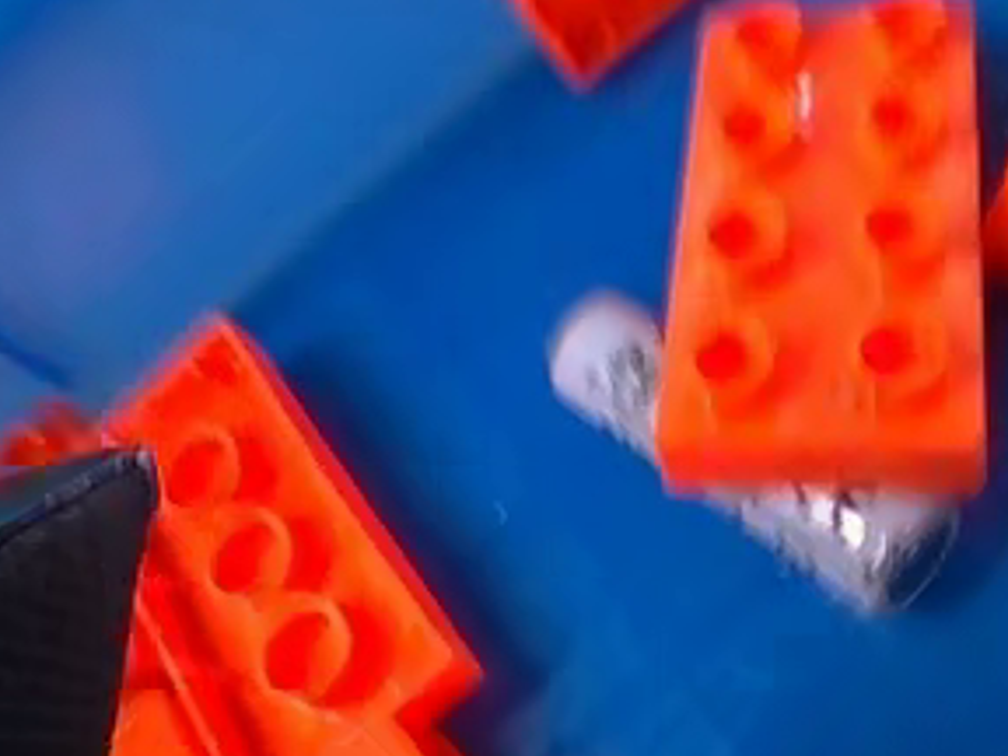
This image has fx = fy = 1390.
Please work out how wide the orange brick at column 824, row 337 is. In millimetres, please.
31

